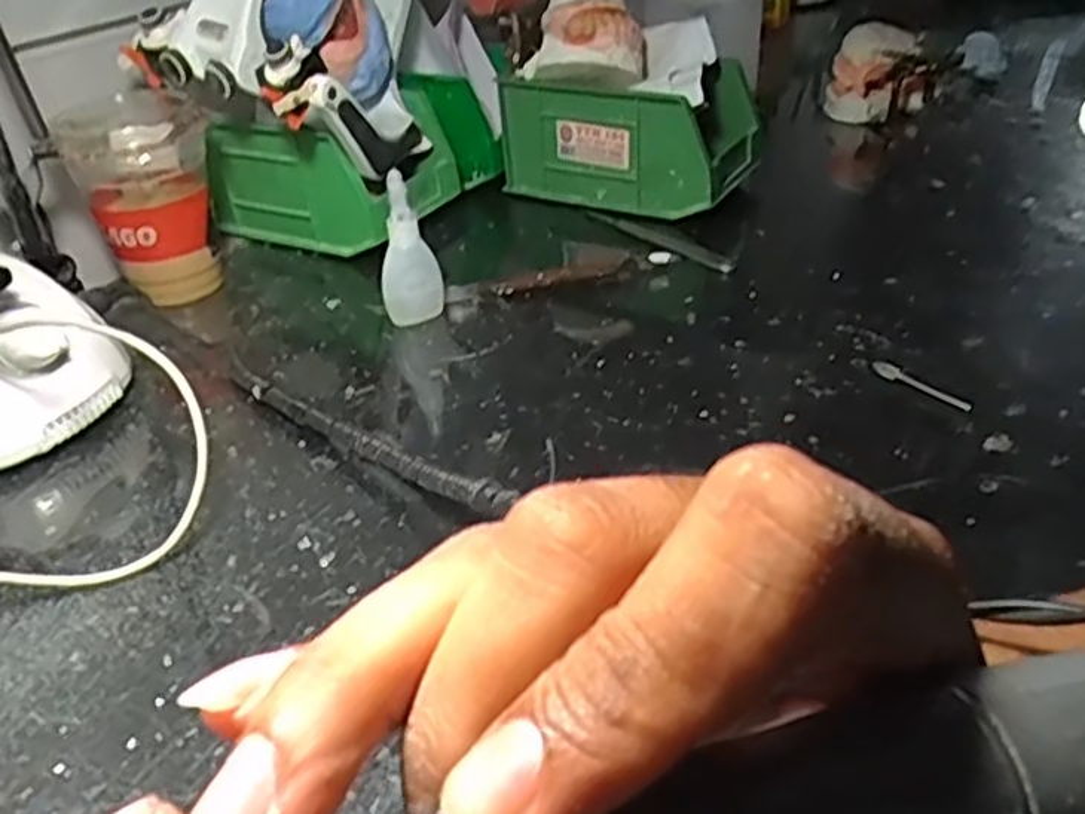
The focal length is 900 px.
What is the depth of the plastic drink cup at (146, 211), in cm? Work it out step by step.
Edges: (107, 96), (208, 296)
Physical size ≈ 14.1 cm
Size in the image = √((208 - 107)² + (296 - 96)²) = 224 px
Depth = focal length · physical size / size in the image = 900 · 14.1 / 224 = 56.7 cm
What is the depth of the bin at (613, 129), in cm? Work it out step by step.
Edges: (503, 154), (761, 134)
Physical size ≈ 19.2 cm
Size in the image = √((761 - 503)² + (154 - 134)²) = 259 px
Depth = focal length · physical size / size in the image = 900 · 19.2 / 259 = 66.7 cm
